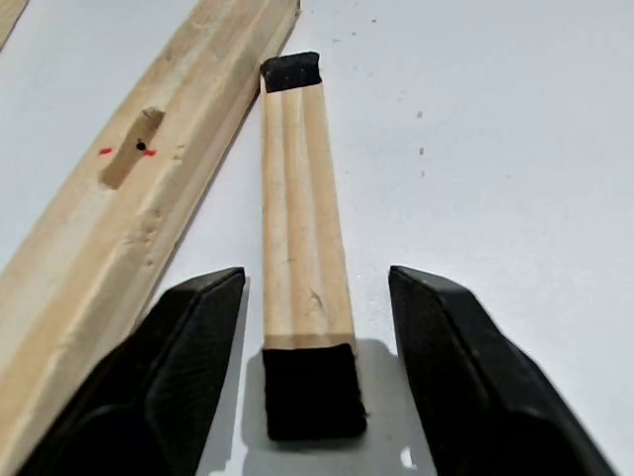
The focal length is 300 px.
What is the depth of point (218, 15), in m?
0.126
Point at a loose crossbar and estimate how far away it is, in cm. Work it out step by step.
Location: (302, 199)
Edges: (263, 251), (342, 244)
Size in pixels = √((342 - 263)² + (251 - 244)²) = 79 px
Physical size ≈ 2.5 cm
Distance from the camera = focal length × physical size / size in pixels = 300 × 2.5 / 79 = 9.5 cm
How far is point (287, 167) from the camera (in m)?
0.106
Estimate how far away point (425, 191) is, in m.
0.106
